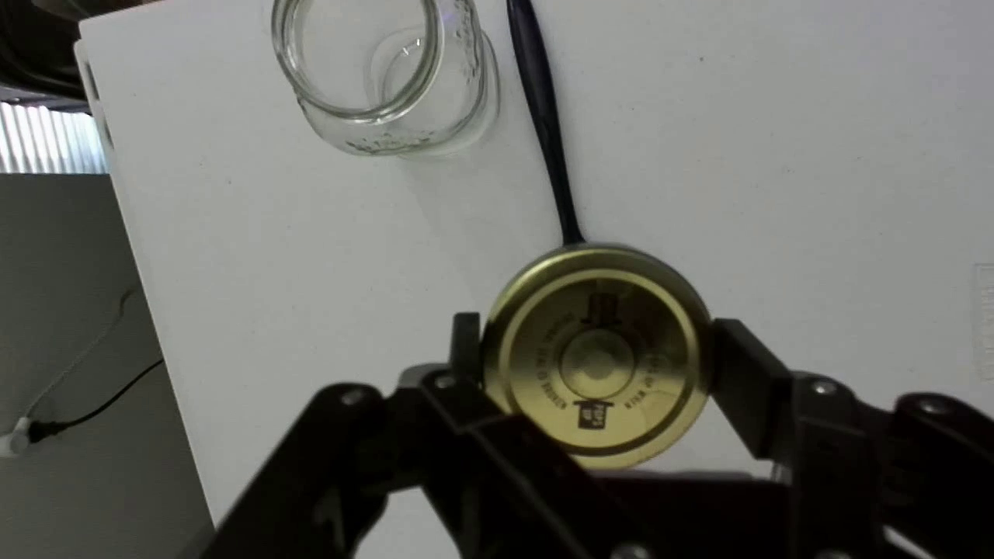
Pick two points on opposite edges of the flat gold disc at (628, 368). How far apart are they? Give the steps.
Real span ≈ 6.4 cm
Edges: (507, 283), (697, 416)
Apparent span = √((697 − 507)² + (416 − 283)²) = 232 px
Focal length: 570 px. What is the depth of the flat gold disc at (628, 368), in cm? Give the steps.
Depth = focal length × real span ÷ apparent span = 570 × 6.4 ÷ 232 = 15.7 cm
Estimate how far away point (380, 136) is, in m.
0.23
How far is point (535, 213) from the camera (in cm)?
38.0
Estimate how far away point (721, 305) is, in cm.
37.9
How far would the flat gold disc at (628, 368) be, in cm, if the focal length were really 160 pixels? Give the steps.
Depth = focal length × real span ÷ apparent span = 160 × 6.4 ÷ 232 = 4.4 cm
